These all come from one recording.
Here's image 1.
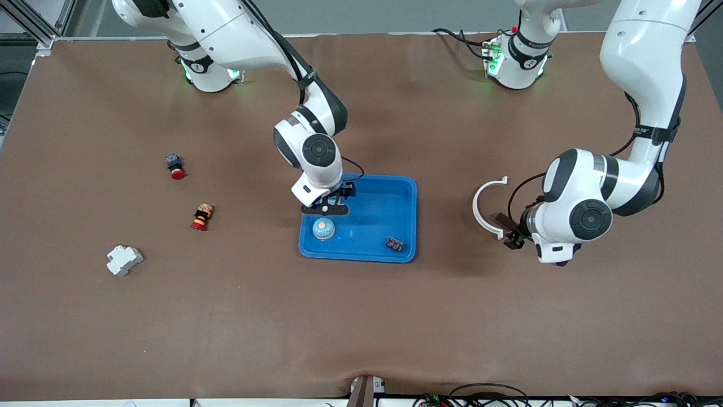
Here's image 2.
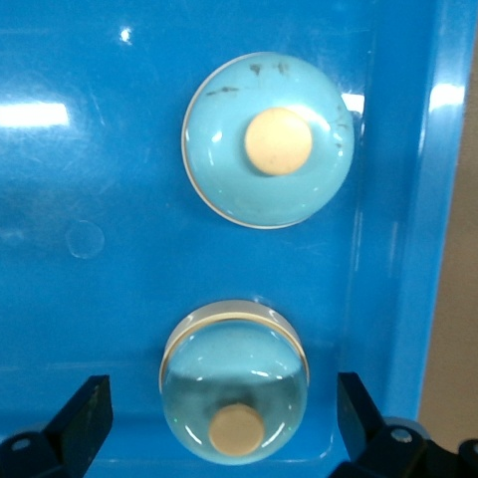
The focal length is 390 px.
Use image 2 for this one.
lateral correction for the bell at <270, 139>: Right.
